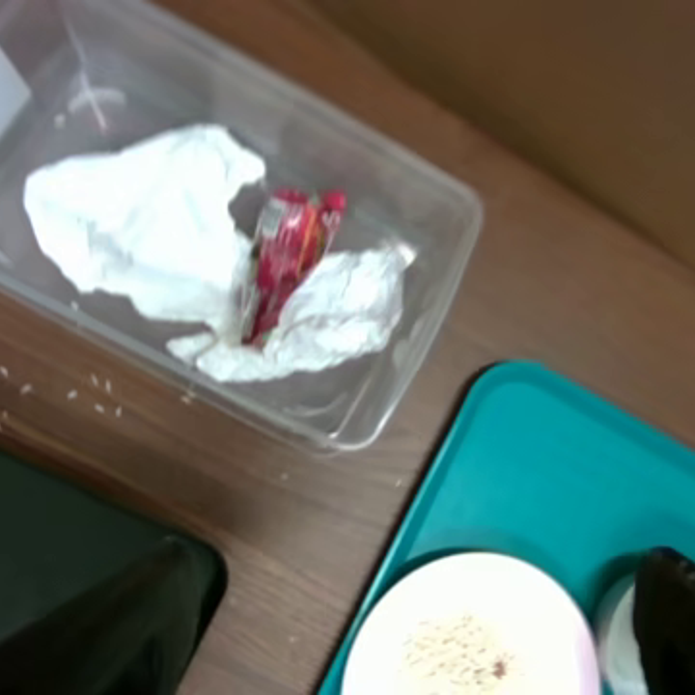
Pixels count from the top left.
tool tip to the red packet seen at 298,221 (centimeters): 39
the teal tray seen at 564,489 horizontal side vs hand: right
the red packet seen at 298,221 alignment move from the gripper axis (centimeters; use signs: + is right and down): [-9, 4]
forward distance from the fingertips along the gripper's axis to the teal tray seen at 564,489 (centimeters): 32
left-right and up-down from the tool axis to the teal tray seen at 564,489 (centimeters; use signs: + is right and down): [11, 24]
